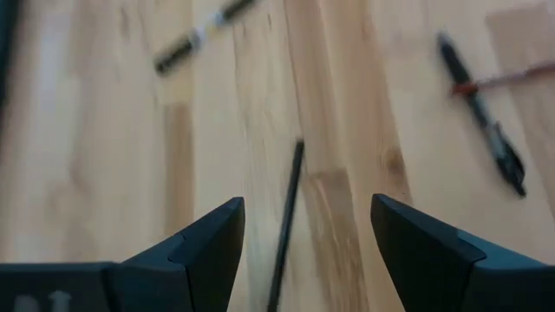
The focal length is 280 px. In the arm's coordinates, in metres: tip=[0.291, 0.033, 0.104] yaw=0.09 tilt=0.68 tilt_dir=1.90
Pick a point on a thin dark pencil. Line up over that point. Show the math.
Thin dark pencil: pixel (286, 220)
Spot straight below the gripper: (322, 227)
Offset right in the image ≈ -0.028 m
Offset up in the image ≈ 0.006 m
Image right, in the arm's axes = (cos(yaw), sin(yaw)) = (cos(0.09), sin(0.09)) = (0.996, 0.090)
Image up, in the arm's axes = (-sin(yaw), cos(yaw)) = (-0.090, 0.996)
Move = offset right × image right + offset up × image up = -0.028 × (0.996, 0.090) + 0.006 × (-0.090, 0.996) = (-0.028, 0.003) m
New position = tip + move = (0.291, 0.033) + (-0.028, 0.003) = (0.263, 0.036) m
Distance to move = √((-0.028)² + 0.003²) = 0.028 m
Lined up before moving (within 0.02 m)? 0.028 ≥ 0.02, so no
